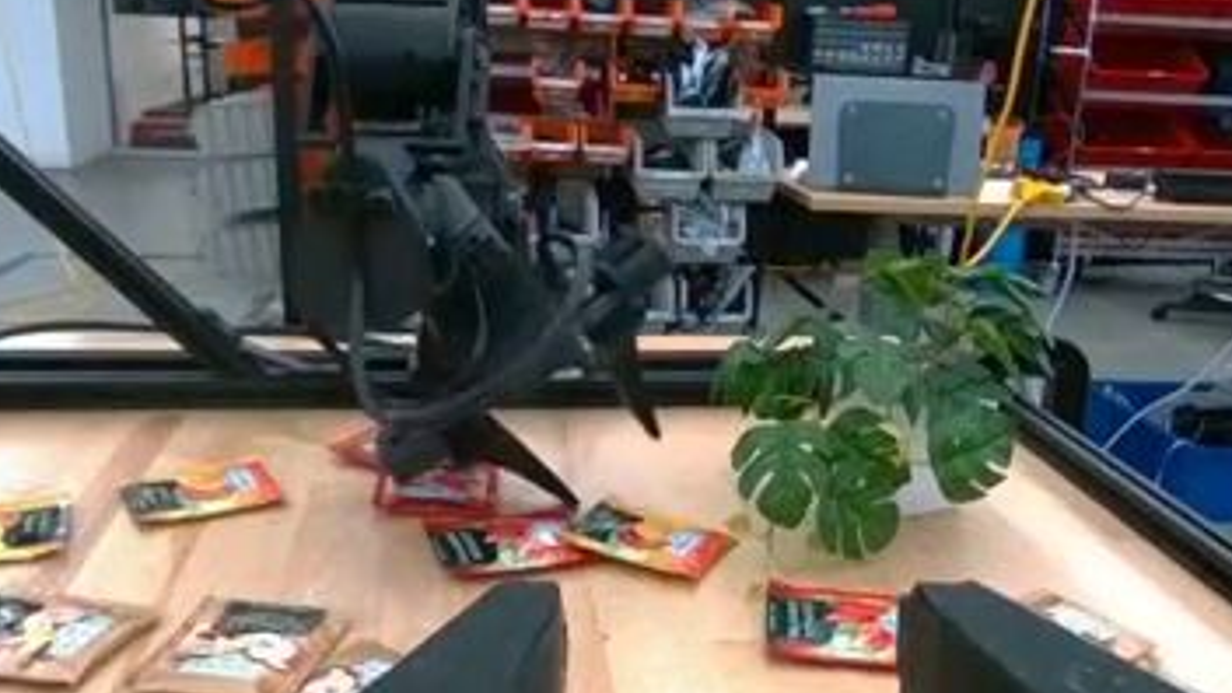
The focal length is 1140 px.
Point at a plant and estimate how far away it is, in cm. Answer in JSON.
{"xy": [876, 400], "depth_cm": 55.9}
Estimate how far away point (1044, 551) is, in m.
0.581
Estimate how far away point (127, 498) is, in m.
0.593
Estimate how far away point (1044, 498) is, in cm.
64.7
